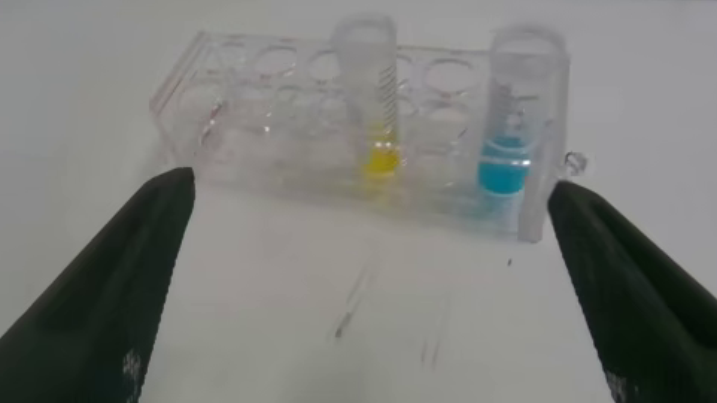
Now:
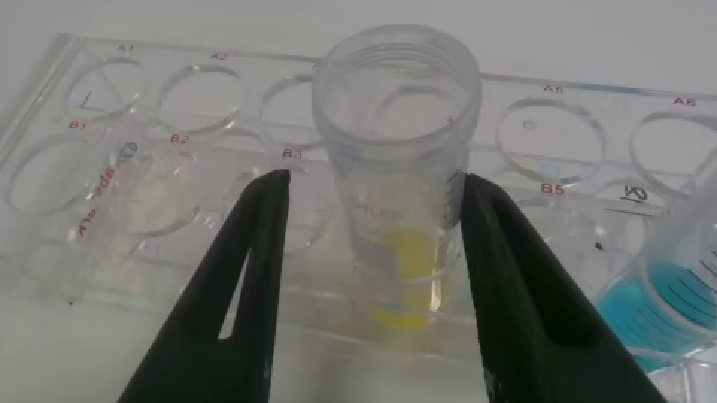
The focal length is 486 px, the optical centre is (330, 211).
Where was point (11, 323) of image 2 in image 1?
hidden
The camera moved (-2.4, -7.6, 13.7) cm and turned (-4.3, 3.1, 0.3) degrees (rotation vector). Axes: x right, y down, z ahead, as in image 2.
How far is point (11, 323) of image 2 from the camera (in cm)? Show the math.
Same point in image 1: hidden, so can't triangulate
Depth ~ 20.3 cm
